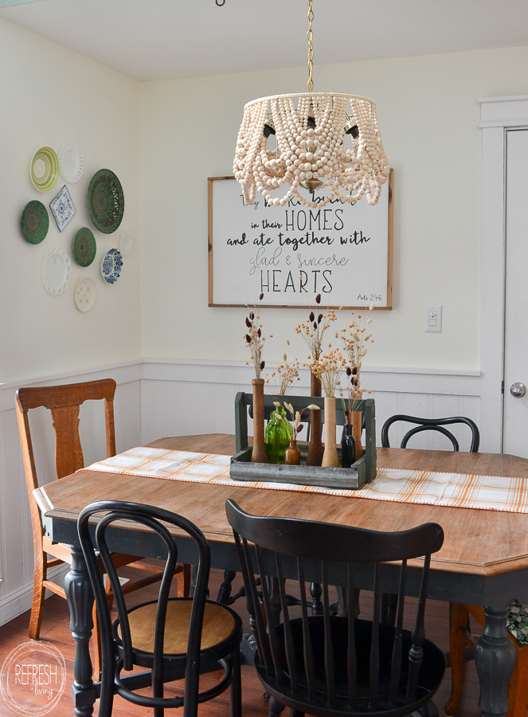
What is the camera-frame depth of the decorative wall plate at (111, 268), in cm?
354.9
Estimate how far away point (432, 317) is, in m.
3.32
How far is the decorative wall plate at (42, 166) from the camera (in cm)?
301.2
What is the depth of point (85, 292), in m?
3.35
